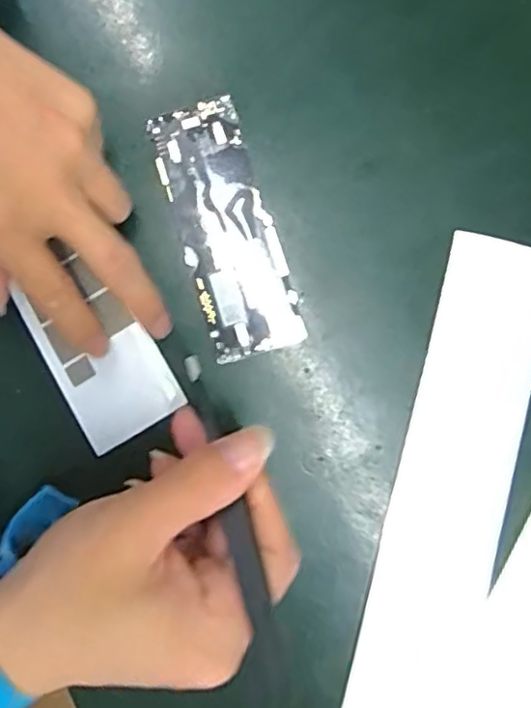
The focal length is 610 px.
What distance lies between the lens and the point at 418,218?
0.938 feet

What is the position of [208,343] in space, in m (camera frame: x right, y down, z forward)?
(-0.029, -0.012, 0.288)

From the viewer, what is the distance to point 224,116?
0.912ft

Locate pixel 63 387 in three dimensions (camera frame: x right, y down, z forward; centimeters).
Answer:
(-9.7, 0.9, 28.8)

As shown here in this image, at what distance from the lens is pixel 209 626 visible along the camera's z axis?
21.9 centimetres

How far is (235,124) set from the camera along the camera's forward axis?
10.98 inches

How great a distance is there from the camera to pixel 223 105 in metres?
0.278

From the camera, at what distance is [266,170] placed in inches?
11.15

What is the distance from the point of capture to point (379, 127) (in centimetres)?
28.3

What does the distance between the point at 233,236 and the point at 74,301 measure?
82mm

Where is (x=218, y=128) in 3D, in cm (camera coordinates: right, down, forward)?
(-2.4, -11.5, 27.9)

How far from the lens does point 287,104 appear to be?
28.2 cm

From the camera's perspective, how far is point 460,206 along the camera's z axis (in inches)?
11.31
